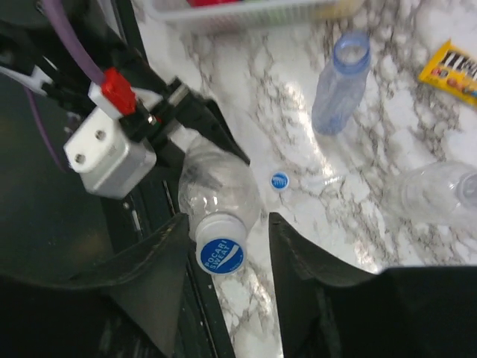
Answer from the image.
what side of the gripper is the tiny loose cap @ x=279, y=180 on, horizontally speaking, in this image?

right

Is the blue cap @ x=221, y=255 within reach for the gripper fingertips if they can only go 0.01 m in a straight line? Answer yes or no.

no

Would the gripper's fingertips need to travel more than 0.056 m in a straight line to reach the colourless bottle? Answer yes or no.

no

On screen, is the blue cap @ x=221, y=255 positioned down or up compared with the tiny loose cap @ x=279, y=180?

down

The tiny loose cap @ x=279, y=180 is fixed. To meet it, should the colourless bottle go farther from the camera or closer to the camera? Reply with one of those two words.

farther

